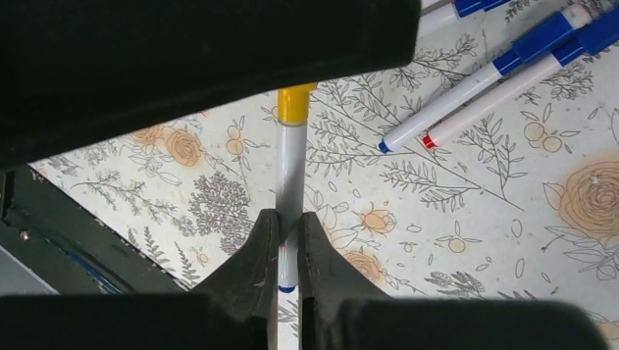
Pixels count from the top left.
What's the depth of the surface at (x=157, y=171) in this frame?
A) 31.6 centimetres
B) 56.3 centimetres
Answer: A
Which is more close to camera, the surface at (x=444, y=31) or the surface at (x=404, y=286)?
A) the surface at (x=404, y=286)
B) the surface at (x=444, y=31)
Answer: B
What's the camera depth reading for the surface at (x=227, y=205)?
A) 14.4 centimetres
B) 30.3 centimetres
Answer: B
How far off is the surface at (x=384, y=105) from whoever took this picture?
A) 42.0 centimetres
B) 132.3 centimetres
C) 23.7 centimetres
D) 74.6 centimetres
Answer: C
